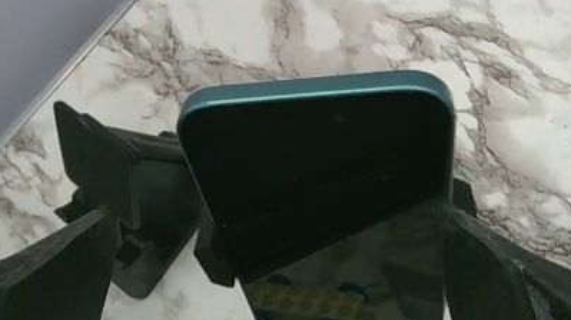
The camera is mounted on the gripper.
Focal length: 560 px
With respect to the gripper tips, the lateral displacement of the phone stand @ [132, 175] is 0.086 meters to the left.
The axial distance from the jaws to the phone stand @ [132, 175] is 0.112 meters.
